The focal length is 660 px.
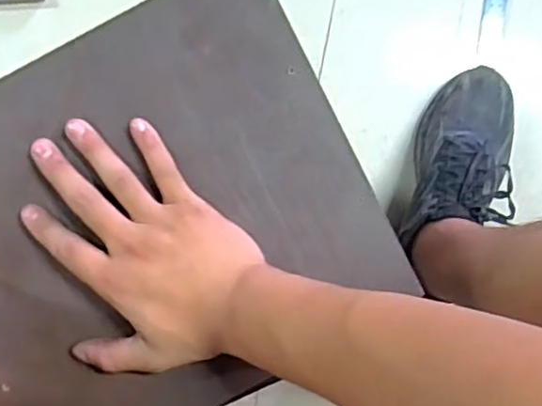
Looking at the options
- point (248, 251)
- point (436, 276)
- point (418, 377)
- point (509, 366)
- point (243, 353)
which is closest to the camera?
point (509, 366)

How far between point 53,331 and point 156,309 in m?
0.087

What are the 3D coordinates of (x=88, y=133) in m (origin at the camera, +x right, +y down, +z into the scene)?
(-0.118, -0.043, 0.439)

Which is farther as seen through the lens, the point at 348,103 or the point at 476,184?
the point at 348,103

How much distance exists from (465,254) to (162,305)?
0.913ft

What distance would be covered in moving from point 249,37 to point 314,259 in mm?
153

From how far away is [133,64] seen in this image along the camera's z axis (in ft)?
1.469

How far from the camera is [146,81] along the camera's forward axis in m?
0.449

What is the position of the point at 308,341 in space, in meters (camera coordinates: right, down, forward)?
(0.019, 0.072, 0.332)

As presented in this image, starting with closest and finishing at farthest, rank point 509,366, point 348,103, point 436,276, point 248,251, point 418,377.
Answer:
point 509,366
point 418,377
point 248,251
point 436,276
point 348,103

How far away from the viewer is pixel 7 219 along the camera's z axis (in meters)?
0.449

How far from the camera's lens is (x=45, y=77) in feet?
1.472

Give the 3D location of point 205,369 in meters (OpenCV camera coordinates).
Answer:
(-0.046, 0.118, 0.452)

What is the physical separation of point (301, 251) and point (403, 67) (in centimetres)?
40.5

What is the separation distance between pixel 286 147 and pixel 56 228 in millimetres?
160

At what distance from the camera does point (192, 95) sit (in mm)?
452

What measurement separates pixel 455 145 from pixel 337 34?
0.191 metres

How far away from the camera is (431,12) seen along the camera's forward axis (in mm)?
785

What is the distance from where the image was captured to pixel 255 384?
45.3cm

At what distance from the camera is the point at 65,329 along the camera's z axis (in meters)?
0.447

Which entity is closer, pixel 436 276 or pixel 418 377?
pixel 418 377

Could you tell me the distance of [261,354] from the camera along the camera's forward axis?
37.0 centimetres

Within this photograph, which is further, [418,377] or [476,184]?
[476,184]
